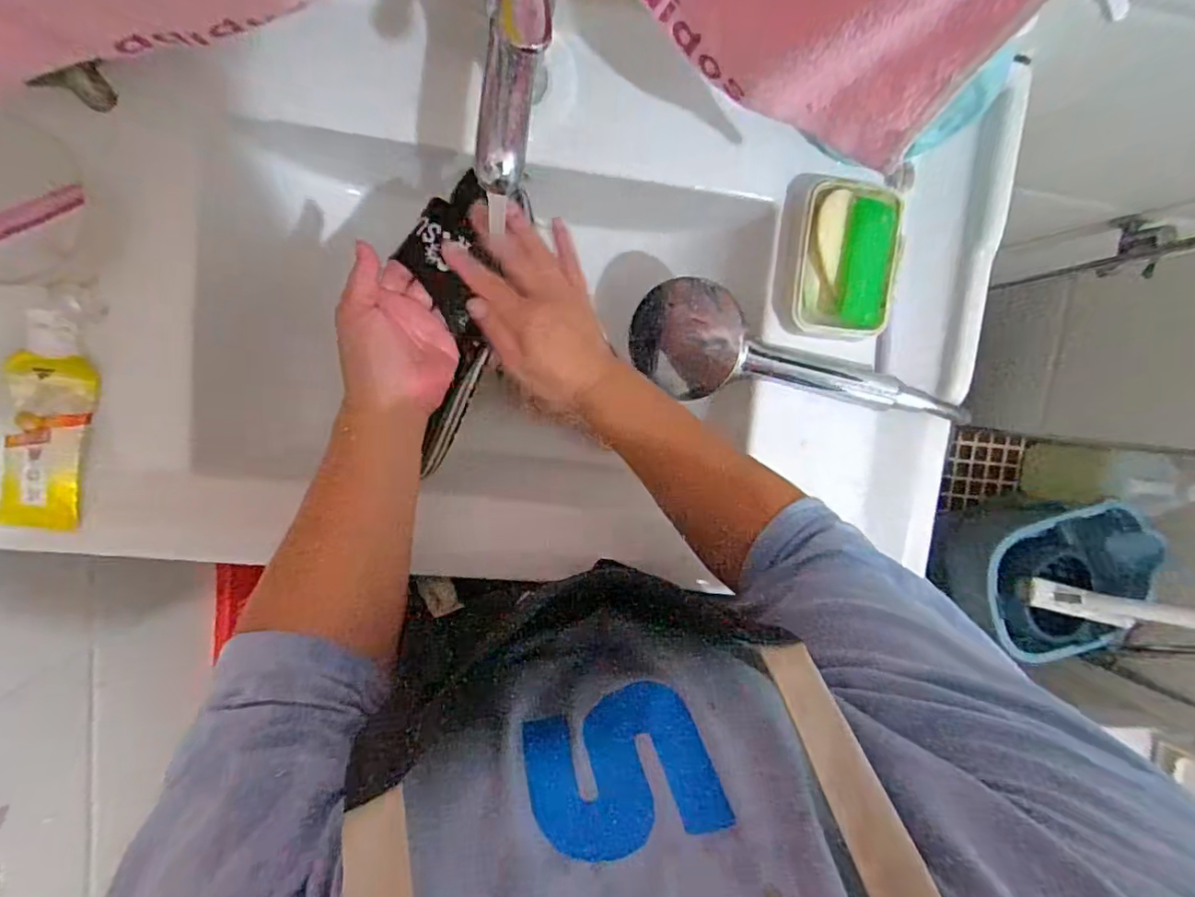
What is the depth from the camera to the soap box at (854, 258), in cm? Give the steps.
Edge pixels: (859, 182), (836, 335)
Real size across the line of sight: about 12.9 cm
Apparent size = sqrt((859 - 836)^2 + (335 - 182)^2) = 155 px
Focal length: about 580 px
Depth = focal length * real size / apparent size = 580 * 12.9 / 155 = 48.3 cm
